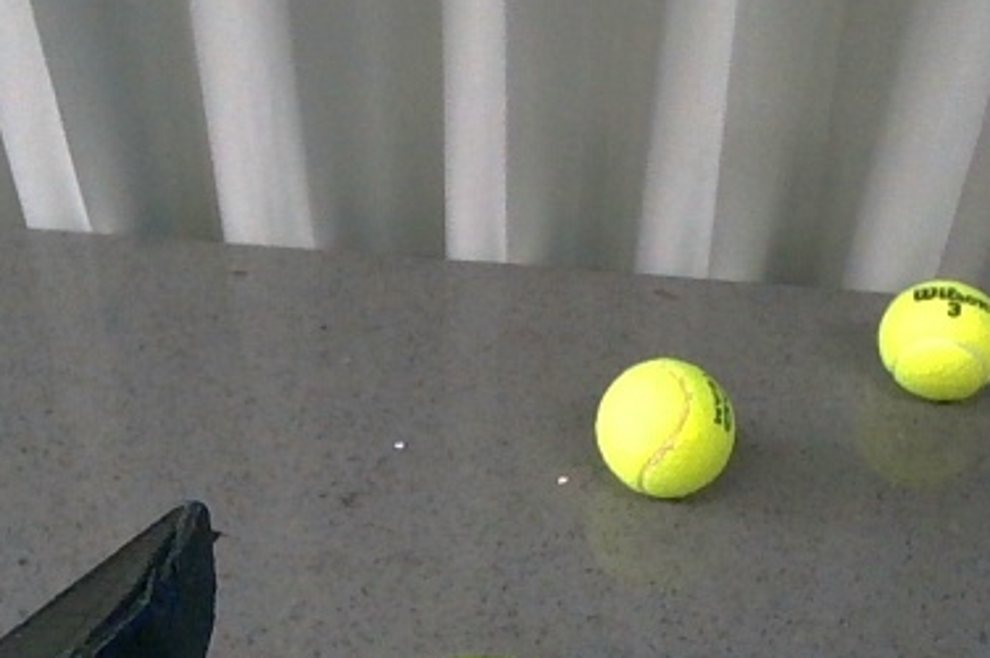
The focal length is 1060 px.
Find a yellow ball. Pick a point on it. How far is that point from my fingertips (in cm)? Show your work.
Where the fingertips would meet: at (631, 549), depth ≈ 10.2 cm
Yellow ball: at (941, 327), depth ≈ 58.1 cm
Ahead = object depth - fingertip depth = 58.1 - 10.2 = 47.9 cm
Right of the fingertips ≈ 21.4 cm
Down from the fingertips ≈ -2.2 cm
Distance = √(ahead² + right² + down²) = √(47.9² + 21.4² + (-2.2)²) = 52.5 cm
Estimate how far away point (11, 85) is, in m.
0.67
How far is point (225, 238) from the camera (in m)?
0.74
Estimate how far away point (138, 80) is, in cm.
69.4
